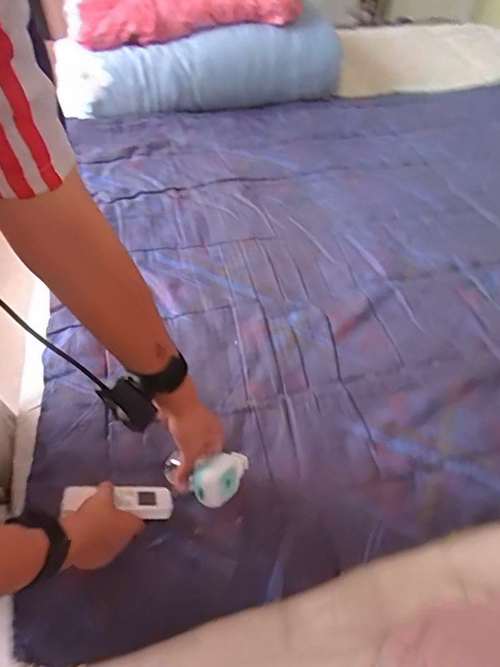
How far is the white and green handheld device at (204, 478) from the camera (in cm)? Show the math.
Edge pixels: (164, 467), (248, 468)
Actual size ≈ 10.7 cm
Apparent size = √((248 - 164)² + (468 - 467)²) = 84 px
Focal length ≈ 450 px
Distance from the camera = focal length · actual size / apparent size = 450 · 10.7 / 84 = 57.3 cm
